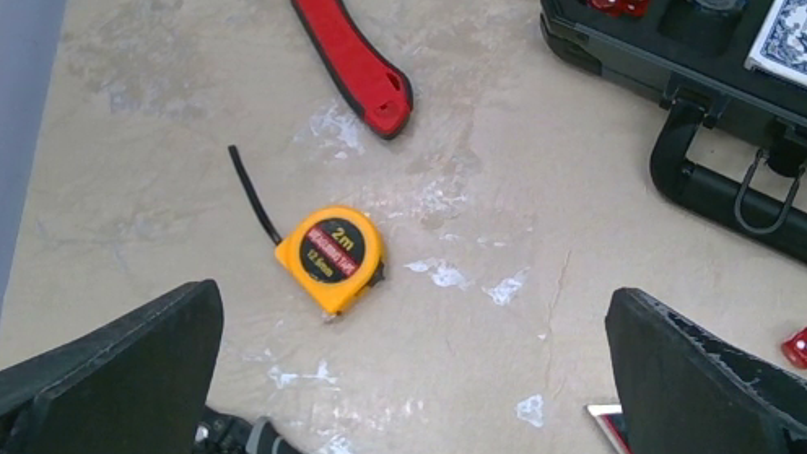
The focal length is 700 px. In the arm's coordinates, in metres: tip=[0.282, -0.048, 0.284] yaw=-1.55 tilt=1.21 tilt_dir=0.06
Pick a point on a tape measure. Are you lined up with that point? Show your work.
Tape measure: pixel (331, 253)
Where the gripper would land if lowered straight down: (488, 397)
Gap right in the picture ≈ -0.090 m
Gap up in the picture ≈ 0.082 m
Picture right, in the arm's axes = (cos(yaw), sin(yaw)) = (cos(-1.55), sin(-1.55)) = (0.021, -1.000)
Picture up, in the arm's axes = (-sin(yaw), cos(yaw)) = (1.000, 0.021)
Move = gap right * picture right + gap up * picture up = -0.090 * (0.021, -1.000) + 0.082 * (1.000, 0.021) = (0.080, 0.092) m
New position = tip + move = (0.282, -0.048) + (0.080, 0.092) = (0.362, 0.044) m
Length of the move = sqrt(0.080^2 + 0.092^2) = 0.122 m
Lined up (within 0.02 m)? 0.122 >= 0.02, so no
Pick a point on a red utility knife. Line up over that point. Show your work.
Red utility knife: pixel (370, 80)
Where the gripper would land if lowered straight down: (488, 397)
Gap right in the picture ≈ -0.070 m
Gap up in the picture ≈ 0.194 m
Picture right, in the arm's axes = (cos(yaw), sin(yaw)) = (cos(-1.55), sin(-1.55)) = (0.021, -1.000)
Picture up, in the arm's axes = (-sin(yaw), cos(yaw)) = (1.000, 0.021)
Move = gap right * picture right + gap up * picture up = -0.070 * (0.021, -1.000) + 0.194 * (1.000, 0.021) = (0.193, 0.074) m
New position = tip + move = (0.282, -0.048) + (0.193, 0.074) = (0.475, 0.026) m
Length of the move = sqrt(0.193^2 + 0.074^2) = 0.207 m
Lined up already (within 0.02 m)? 0.207 >= 0.02, so no
